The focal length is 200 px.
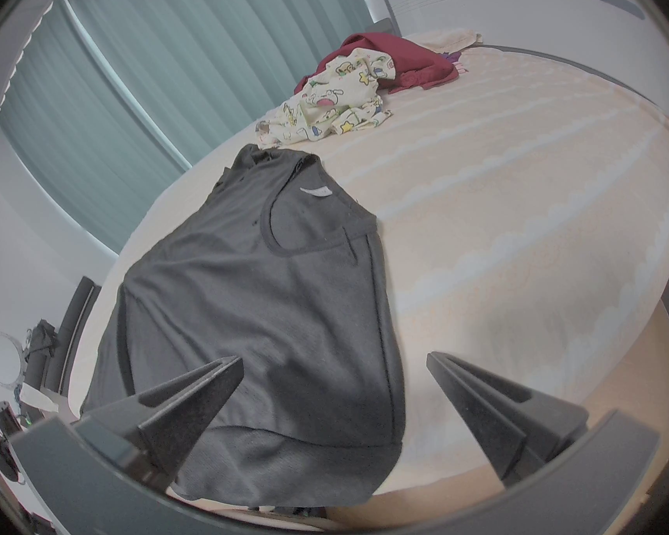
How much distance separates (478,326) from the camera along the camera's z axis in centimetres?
9.3

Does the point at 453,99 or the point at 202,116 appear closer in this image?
the point at 453,99

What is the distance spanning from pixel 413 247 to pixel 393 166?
0.11 m

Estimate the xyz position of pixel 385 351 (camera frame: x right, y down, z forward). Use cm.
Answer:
(2.8, 4.5, 10.4)

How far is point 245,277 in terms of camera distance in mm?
180

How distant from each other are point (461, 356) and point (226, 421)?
154mm

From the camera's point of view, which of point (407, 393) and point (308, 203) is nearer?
point (407, 393)

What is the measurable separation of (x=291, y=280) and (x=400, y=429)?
0.394ft

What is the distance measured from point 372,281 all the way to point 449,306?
4.9 centimetres

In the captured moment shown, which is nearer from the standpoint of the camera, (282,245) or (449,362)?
(449,362)

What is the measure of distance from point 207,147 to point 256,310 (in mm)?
1749

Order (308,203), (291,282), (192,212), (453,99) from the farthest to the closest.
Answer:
(192,212) > (453,99) > (308,203) > (291,282)

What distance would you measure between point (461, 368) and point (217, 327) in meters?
0.18

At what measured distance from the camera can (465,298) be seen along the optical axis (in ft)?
0.34

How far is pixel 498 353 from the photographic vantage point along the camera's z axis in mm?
82

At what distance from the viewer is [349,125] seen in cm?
28.3

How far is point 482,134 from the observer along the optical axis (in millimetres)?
167

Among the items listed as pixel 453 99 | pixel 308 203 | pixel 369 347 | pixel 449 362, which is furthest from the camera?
pixel 453 99

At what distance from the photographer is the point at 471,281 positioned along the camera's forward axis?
0.11 metres

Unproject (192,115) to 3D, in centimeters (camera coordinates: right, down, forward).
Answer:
(-104.3, -110.3, 104.7)

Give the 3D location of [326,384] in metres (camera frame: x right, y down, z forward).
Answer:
(-0.004, 0.066, 0.105)

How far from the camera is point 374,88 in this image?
0.28m

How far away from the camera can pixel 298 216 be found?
0.21m
